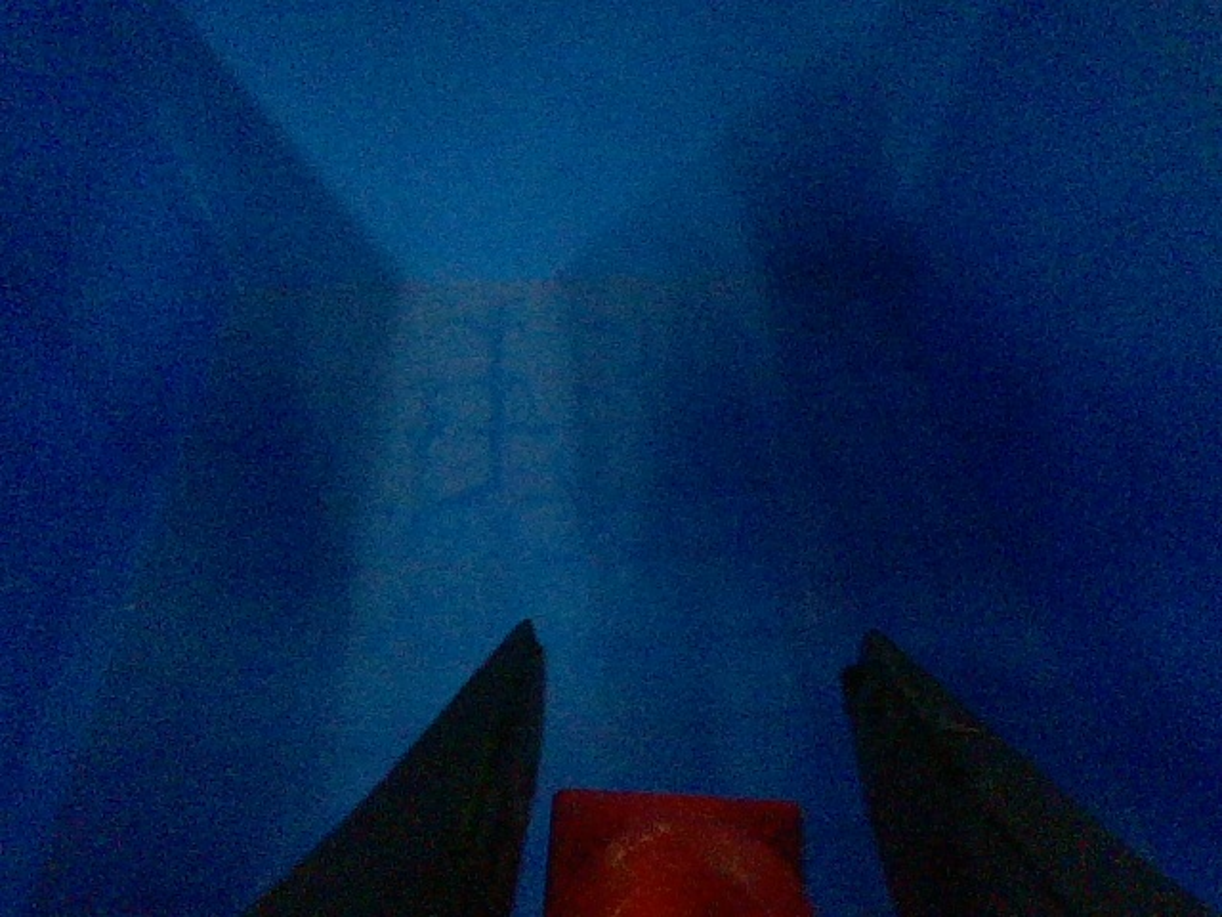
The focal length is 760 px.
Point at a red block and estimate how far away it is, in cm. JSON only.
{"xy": [673, 853], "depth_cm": 7.8}
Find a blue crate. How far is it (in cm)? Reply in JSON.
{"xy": [571, 285], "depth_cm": 35.9}
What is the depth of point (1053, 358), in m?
0.261
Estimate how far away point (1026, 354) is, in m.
0.275
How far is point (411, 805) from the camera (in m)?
0.069
